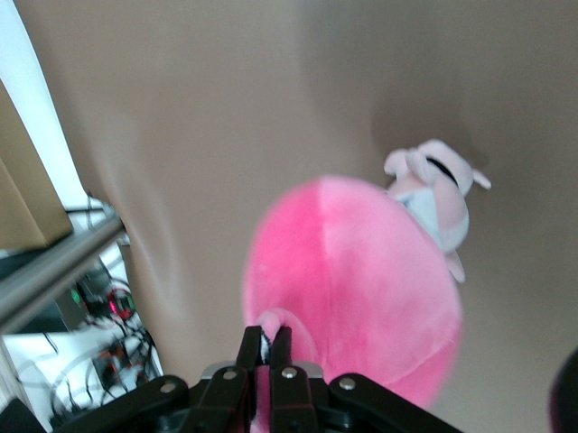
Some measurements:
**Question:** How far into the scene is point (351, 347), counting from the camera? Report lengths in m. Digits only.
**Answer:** 0.178

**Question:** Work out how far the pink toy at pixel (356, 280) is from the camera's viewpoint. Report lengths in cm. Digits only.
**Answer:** 18.1

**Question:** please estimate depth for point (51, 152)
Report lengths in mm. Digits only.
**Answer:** 587

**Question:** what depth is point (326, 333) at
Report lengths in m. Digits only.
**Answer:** 0.166

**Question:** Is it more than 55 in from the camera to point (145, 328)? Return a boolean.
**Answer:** False

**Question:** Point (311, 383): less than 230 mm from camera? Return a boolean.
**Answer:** True

